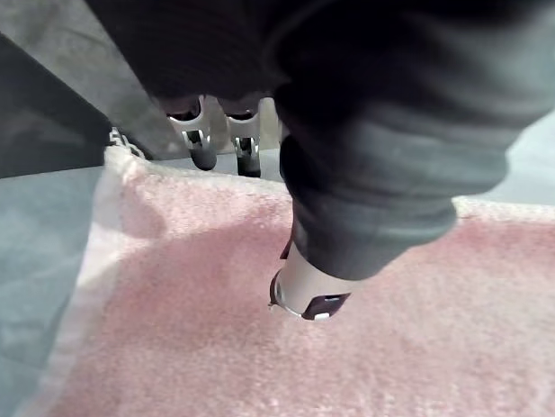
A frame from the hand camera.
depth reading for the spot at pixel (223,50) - 7.8 cm.
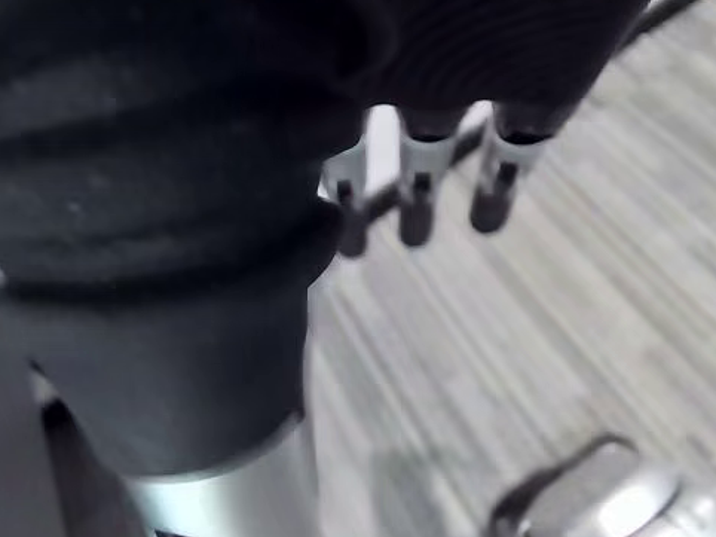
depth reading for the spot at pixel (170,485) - 7.8 cm.
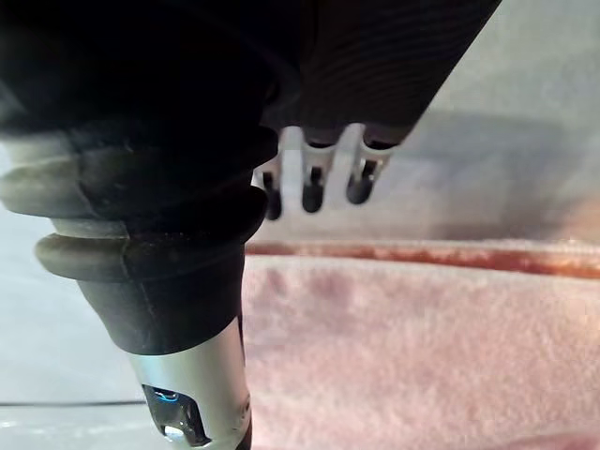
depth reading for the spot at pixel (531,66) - 18.4 cm.
